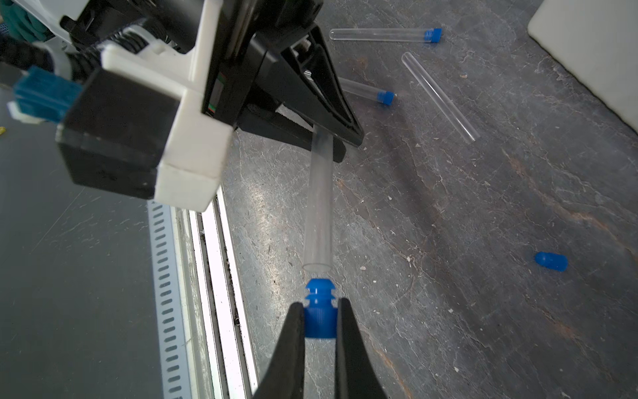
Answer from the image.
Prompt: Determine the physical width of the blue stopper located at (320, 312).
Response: 13 mm

